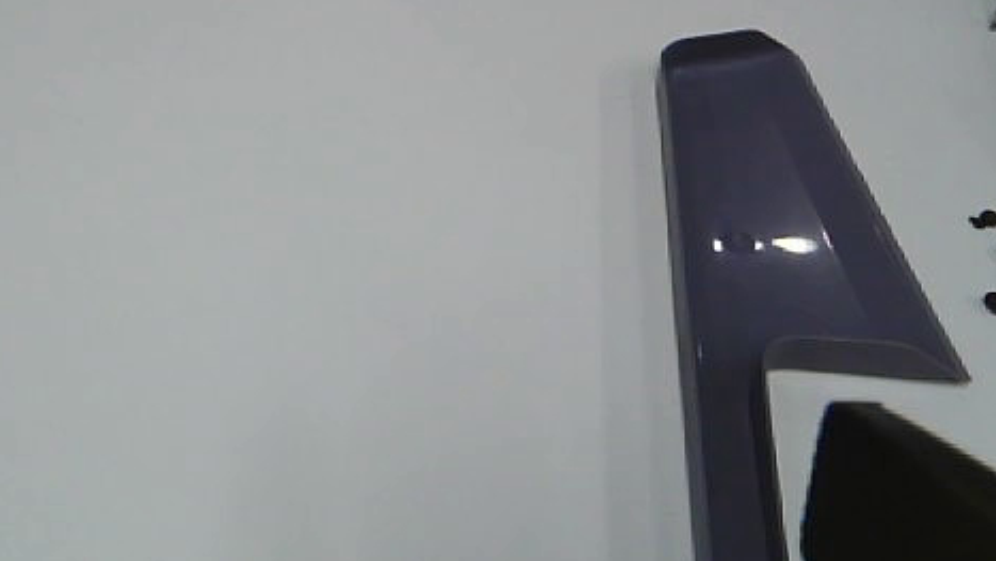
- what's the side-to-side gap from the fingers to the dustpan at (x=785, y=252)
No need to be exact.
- 0.18 metres right.
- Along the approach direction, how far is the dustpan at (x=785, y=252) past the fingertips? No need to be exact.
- Around 0.31 metres.
